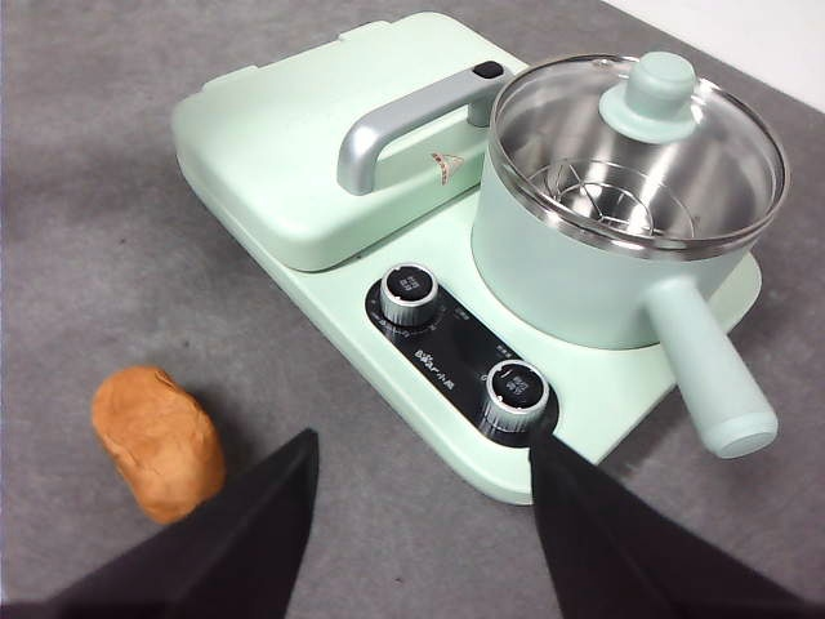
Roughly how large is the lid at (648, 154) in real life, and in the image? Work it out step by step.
Real size ~ 15.6 cm
Endpoints: (490, 147), (783, 160)
Size in pixels = sqrt((783 - 490)**2 + (160 - 147)**2) = 293 px
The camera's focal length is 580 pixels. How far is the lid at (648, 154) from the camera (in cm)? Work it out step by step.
Distance from the camera = focal length * real size / size in pixels = 580 * 15.6 / 293 = 30.9 cm
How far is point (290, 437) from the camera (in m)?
0.352
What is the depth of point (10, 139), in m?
0.498
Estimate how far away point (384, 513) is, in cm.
32.8
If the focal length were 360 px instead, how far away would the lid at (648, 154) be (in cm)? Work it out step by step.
Distance from the camera = focal length * real size / size in pixels = 360 * 15.6 / 293 = 19.2 cm
